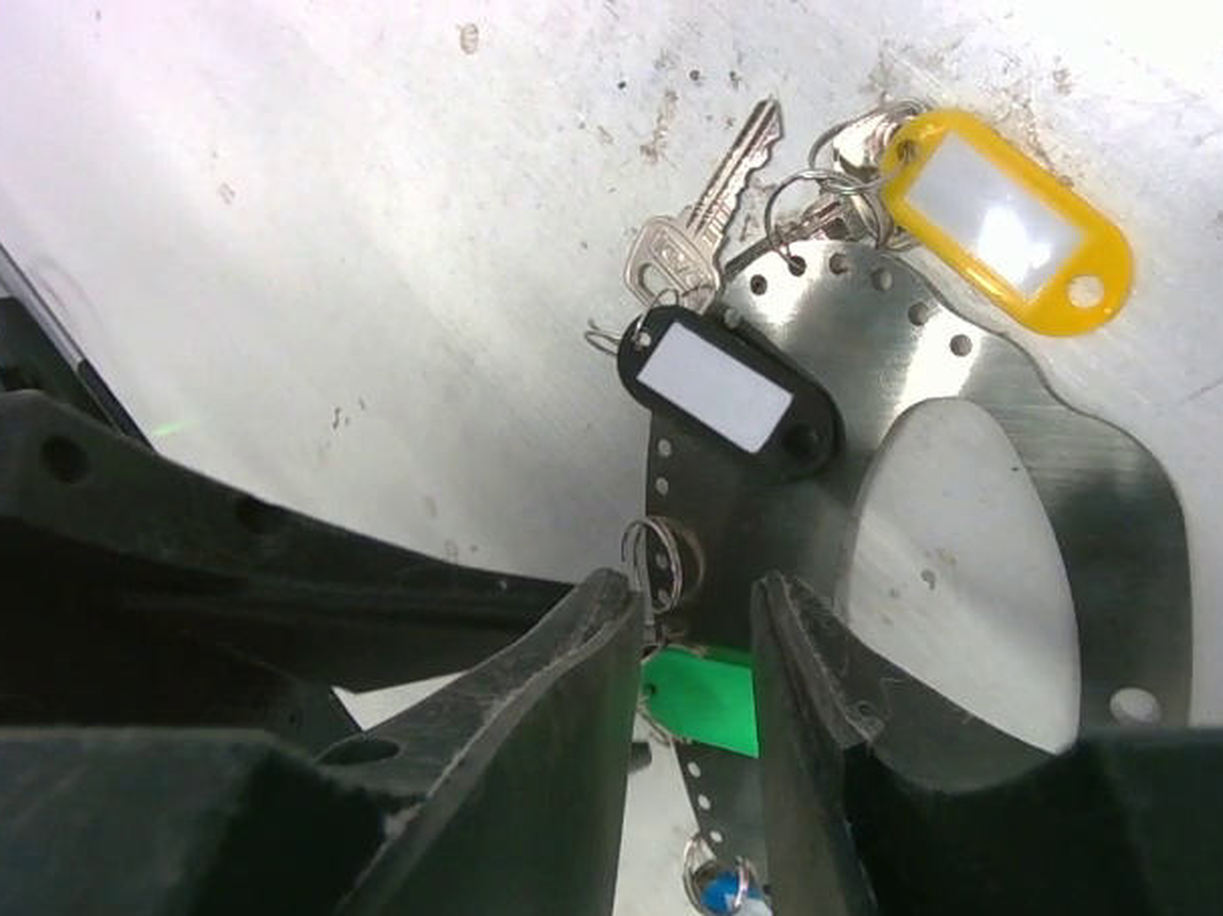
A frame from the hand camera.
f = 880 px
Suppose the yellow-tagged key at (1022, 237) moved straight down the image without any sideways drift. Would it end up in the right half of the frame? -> yes
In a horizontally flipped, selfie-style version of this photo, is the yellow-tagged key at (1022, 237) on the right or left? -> left
